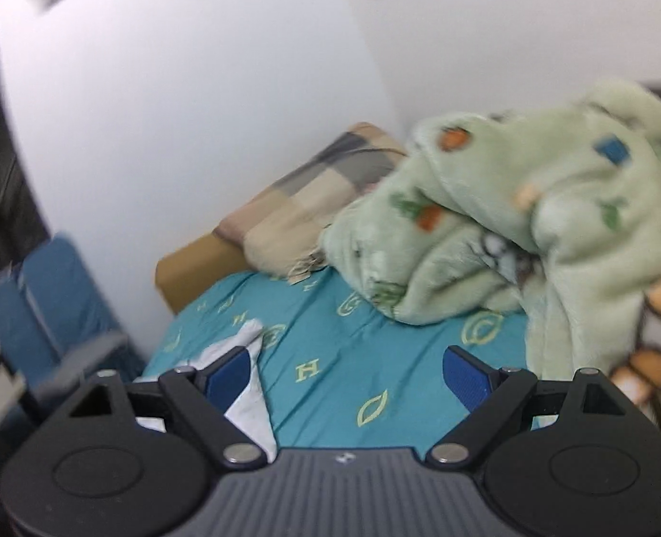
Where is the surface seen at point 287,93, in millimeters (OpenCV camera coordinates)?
(-167, -662, 1228)

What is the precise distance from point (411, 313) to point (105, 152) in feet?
4.36

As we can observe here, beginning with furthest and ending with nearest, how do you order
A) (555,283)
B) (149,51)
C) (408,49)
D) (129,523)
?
1. (149,51)
2. (408,49)
3. (555,283)
4. (129,523)

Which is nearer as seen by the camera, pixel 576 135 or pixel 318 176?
pixel 576 135

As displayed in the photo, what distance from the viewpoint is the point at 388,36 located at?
100.6 cm

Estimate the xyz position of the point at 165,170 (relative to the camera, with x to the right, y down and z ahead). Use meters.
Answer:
(-0.641, -0.374, 1.236)

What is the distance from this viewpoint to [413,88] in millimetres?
1056

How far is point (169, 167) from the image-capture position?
4.054 feet

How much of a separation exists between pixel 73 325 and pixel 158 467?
1674 millimetres

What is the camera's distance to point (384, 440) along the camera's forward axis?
0.38 metres

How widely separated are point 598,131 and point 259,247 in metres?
0.91

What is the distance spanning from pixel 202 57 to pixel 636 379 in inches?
58.78

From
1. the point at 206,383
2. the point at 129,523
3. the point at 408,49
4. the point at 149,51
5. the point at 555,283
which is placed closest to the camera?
the point at 129,523

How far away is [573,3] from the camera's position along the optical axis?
0.34m

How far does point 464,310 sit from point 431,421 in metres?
0.19

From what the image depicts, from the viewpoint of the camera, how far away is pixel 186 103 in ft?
3.86

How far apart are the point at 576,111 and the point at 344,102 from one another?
1032 millimetres

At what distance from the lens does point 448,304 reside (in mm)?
509

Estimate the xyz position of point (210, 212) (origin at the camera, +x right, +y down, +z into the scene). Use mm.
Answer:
(-463, -215, 1306)

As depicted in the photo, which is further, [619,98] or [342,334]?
[342,334]

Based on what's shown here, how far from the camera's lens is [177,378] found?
0.08 meters

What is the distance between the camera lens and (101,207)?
1230 millimetres

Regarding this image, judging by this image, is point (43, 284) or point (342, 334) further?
point (43, 284)
